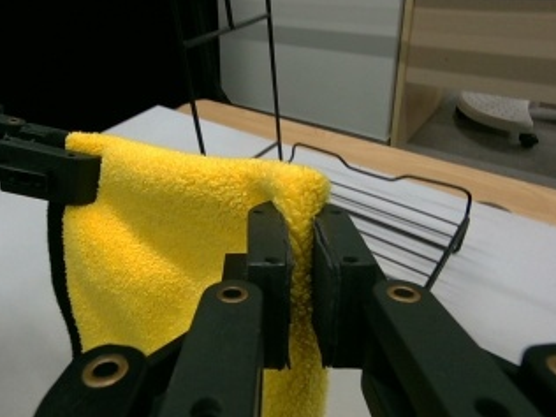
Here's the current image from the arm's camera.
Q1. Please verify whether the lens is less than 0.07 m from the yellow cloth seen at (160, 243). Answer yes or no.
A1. No.

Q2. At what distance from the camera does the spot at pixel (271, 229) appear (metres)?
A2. 0.089 m.

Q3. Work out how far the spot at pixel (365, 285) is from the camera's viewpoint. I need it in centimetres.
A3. 7.5 cm.

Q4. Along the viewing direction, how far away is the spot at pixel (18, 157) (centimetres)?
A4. 15.3 cm.

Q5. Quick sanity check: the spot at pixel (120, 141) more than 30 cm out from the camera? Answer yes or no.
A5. No.

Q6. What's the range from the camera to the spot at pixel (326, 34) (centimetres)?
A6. 151.2 cm.

